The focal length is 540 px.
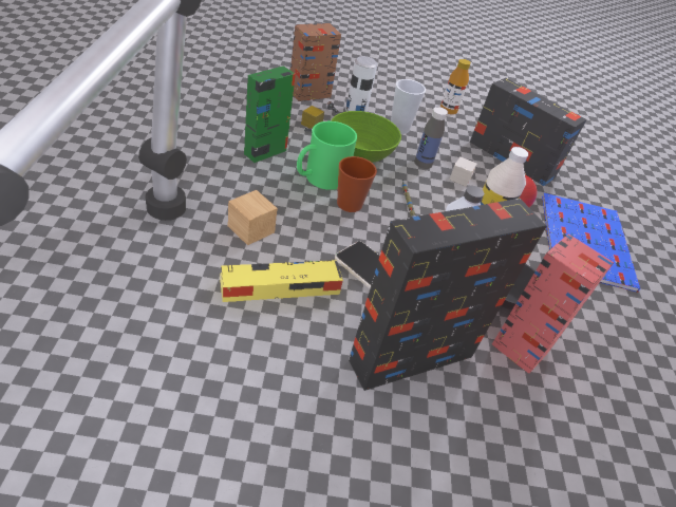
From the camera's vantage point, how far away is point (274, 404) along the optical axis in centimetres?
73.9

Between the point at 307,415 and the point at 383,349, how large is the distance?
14.0 centimetres

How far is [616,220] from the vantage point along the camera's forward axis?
116.8 centimetres

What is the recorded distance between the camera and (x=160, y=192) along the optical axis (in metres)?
0.929

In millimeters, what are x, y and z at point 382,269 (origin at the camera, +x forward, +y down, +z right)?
(657, 20, 54)

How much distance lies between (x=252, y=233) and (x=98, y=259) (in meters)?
0.249

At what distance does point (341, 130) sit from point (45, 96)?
0.643 metres

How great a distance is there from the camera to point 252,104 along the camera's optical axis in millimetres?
1040

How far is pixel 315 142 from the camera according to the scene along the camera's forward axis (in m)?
1.042

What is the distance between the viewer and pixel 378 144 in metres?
1.228

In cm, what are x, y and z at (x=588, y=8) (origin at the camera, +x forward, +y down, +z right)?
(225.9, -101.5, 104.2)

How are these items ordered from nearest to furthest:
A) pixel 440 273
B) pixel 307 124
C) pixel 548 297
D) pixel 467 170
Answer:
pixel 440 273 → pixel 548 297 → pixel 467 170 → pixel 307 124

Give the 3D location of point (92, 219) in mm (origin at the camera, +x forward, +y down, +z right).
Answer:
(933, -59, -421)

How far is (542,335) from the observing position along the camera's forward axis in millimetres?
796

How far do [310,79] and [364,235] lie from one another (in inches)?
19.30

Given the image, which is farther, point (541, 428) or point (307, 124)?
point (307, 124)

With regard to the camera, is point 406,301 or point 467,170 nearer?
point 406,301

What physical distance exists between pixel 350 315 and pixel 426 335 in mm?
172

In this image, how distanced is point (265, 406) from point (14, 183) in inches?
16.50

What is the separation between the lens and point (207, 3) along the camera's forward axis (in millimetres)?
1664

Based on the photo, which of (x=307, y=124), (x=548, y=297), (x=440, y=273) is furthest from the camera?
(x=307, y=124)

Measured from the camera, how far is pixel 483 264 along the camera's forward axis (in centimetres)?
66.3
